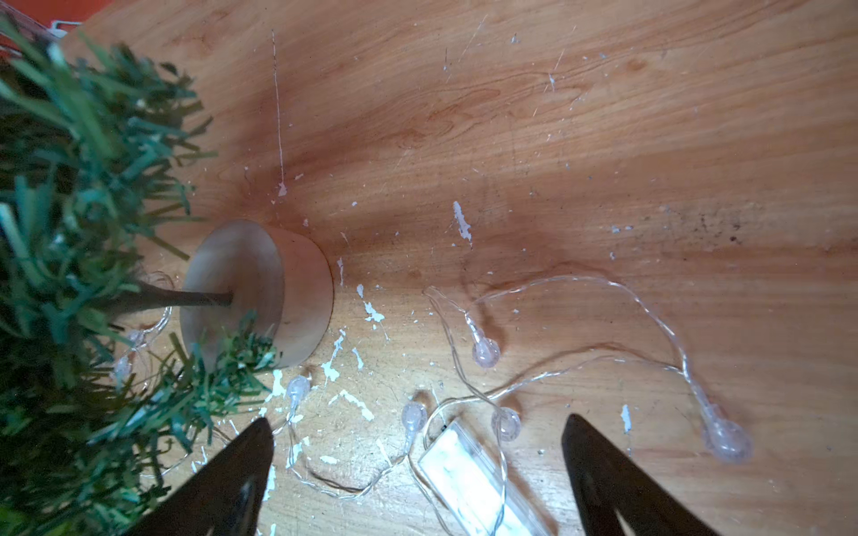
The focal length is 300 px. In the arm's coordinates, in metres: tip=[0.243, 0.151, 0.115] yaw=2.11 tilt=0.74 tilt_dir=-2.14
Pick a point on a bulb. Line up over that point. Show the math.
Bulb: at (511, 423)
Going straight down, the gripper lands at: (483, 378)
Offset right in the image ≈ 0.016 m
Offset up in the image ≈ -0.024 m
Image right, in the arm's axes = (cos(yaw), sin(yaw)) = (cos(2.11), sin(2.11)) = (-0.513, 0.858)
Image up, in the arm's axes = (-sin(yaw), cos(yaw)) = (-0.858, -0.513)
Move = offset right · image right + offset up · image up = 0.016 · (-0.513, 0.858) + (-0.024) · (-0.858, -0.513) = (0.012, 0.026) m
New position = tip + move = (0.243, 0.151) + (0.012, 0.026) = (0.255, 0.177) m
Length of the move = √(0.012² + 0.026²) = 0.029 m
Lined up before the move (within 0.02 m)? 0.029 ≥ 0.02, so no
